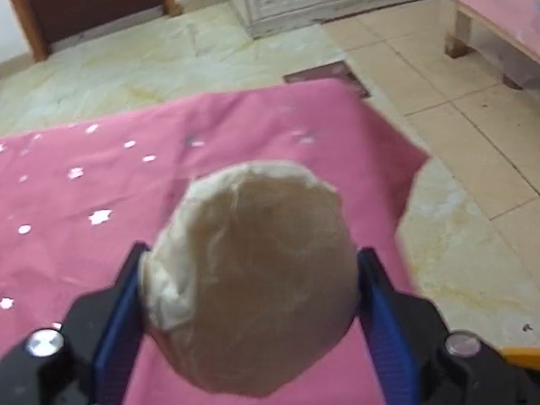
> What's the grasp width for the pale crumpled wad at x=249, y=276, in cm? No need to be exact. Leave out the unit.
5
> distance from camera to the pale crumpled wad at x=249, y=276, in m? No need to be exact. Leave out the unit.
0.09
